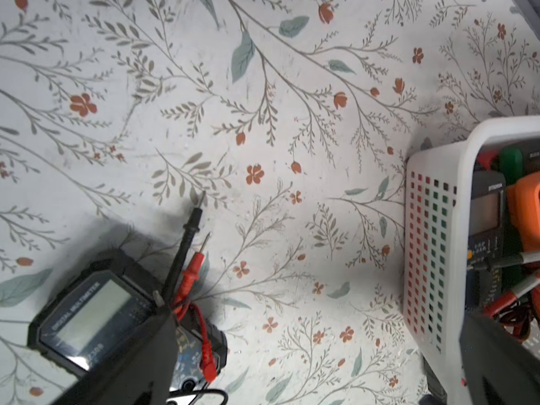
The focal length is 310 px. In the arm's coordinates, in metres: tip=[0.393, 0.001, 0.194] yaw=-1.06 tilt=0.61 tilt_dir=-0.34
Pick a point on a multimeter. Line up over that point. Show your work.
Multimeter: pixel (99, 320)
Going straight down, the gripper lands at: (214, 207)
Offset right in the picture ≈ -0.078 m
Offset up in the picture ≈ -0.057 m
Picture right, in the arm's axes = (cos(yaw), sin(yaw)) = (cos(-1.06), sin(-1.06)) = (0.489, -0.872)
Picture up, in the arm's axes = (-sin(yaw), cos(yaw)) = (0.872, 0.489)
Move = offset right × picture right + offset up × picture up = -0.078 × (0.489, -0.872) + (-0.057) × (0.872, 0.489) = (-0.088, 0.040) m
Target = tip + move = (0.393, 0.001) + (-0.088, 0.040) = (0.305, 0.041) m
Distance to move = √((-0.088)² + 0.040²) = 0.097 m
Lined up already (within 0.02 m)? 0.097 ≥ 0.02, so no
